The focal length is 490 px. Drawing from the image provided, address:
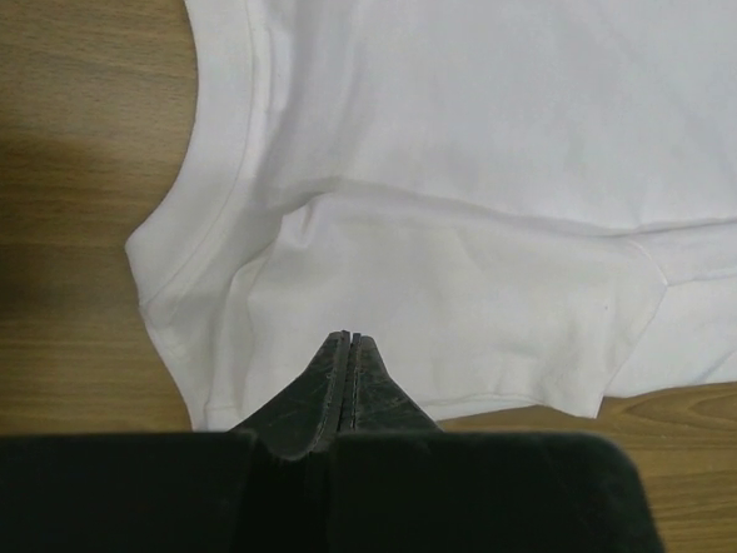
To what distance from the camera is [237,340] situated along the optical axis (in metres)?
0.208

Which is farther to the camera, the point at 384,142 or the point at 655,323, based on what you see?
the point at 655,323

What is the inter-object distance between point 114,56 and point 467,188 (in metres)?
0.148

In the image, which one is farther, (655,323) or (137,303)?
(655,323)

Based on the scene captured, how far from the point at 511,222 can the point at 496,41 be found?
3.01 inches

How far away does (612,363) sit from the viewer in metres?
0.241

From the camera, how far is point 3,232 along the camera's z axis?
0.186m

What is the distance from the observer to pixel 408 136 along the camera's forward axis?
0.208 metres

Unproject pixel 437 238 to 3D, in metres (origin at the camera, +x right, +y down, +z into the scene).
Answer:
(0.031, -0.017, 0.218)

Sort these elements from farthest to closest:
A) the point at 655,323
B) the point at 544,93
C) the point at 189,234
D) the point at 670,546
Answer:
1. the point at 670,546
2. the point at 655,323
3. the point at 544,93
4. the point at 189,234

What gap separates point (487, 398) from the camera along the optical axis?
23.6cm

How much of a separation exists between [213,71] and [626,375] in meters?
0.239

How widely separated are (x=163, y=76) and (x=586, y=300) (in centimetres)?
20.7

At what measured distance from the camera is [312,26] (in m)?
0.192

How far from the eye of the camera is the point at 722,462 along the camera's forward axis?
11.47 inches

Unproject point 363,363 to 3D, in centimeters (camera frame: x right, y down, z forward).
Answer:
(-0.1, 2.0, 11.4)

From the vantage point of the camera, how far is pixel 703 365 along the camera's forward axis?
0.260m

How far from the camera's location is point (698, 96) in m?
0.232

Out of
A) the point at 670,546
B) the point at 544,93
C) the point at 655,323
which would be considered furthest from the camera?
the point at 670,546

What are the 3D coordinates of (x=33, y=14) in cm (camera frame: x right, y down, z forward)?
(-11.8, -9.2, 17.4)

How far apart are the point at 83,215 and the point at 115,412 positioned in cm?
8.4

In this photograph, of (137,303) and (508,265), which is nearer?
(137,303)

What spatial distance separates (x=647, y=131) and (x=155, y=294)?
231 millimetres
